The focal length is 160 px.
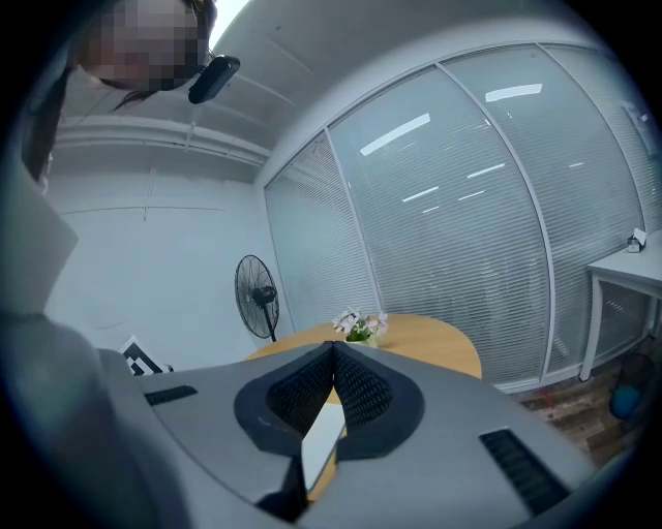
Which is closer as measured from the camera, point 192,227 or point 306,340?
point 306,340

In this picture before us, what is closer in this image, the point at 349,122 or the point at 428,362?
the point at 428,362

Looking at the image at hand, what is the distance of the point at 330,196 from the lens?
3.975 feet

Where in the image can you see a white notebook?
(323, 434)

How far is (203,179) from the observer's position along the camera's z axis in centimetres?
142.4

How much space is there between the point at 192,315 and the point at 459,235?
2.145 m

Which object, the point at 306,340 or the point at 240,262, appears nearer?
the point at 306,340

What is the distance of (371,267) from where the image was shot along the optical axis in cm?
106.1

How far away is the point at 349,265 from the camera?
1.171 metres

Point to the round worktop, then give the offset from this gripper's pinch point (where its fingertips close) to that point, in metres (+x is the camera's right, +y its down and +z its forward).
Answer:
(441, 347), offset (0.365, 0.224, 0.316)

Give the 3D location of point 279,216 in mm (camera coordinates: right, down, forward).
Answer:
(-595, -535, 1627)

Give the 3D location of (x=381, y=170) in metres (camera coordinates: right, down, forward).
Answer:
(0.322, -0.639, 0.941)

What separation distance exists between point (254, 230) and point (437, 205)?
1.885 metres

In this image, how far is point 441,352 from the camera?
15.60 inches

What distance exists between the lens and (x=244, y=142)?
53.46 inches

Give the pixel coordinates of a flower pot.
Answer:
(360, 330)

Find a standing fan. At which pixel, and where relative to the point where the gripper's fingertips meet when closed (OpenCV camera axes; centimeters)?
[256,292], offset (-70.2, 20.4, 121.8)

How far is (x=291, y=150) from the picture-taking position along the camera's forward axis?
56.68 inches

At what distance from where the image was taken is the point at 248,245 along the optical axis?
1.702m

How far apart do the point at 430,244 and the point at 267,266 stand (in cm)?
162.7

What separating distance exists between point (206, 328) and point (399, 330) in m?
1.625
